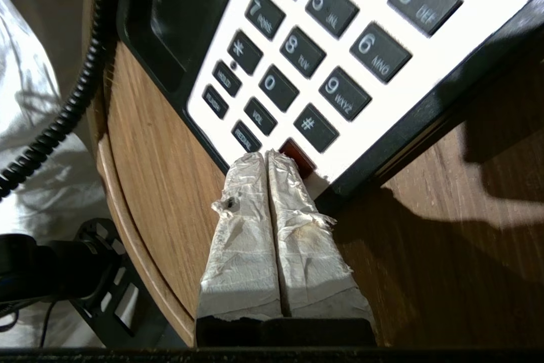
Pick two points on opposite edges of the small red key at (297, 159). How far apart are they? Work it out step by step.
Real size ≈ 1.5 cm
Endpoints: (284, 143), (310, 174)
Size in the image = √((310 − 284)² + (174 − 143)²) = 40 px
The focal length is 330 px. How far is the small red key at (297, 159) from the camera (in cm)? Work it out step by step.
Distance = focal length × real size ÷ size in the image = 330 × 1.5 ÷ 40 = 12.4 cm
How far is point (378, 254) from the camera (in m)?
0.15
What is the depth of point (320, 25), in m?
0.10
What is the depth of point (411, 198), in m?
0.13
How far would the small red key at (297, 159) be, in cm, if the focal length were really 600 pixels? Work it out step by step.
Distance = focal length × real size ÷ size in the image = 600 × 1.5 ÷ 40 = 22.5 cm
